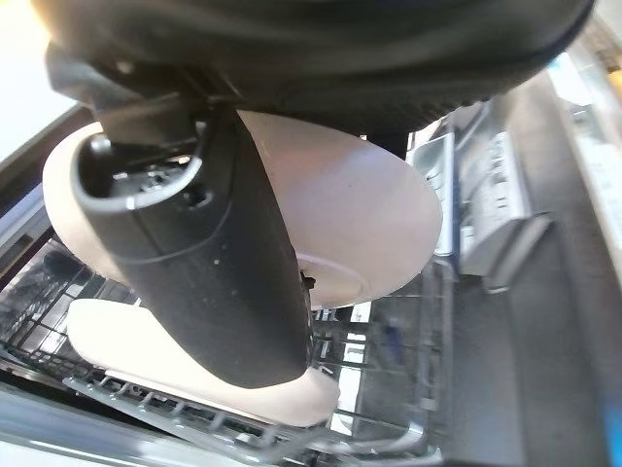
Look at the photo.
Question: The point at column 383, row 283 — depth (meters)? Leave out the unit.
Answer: 0.117

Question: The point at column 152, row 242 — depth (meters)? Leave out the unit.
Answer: 0.052

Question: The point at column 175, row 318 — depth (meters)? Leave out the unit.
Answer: 0.067

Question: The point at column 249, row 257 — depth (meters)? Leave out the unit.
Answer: 0.060

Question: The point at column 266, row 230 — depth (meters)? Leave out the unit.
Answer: 0.062

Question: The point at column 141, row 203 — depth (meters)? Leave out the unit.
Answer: 0.048

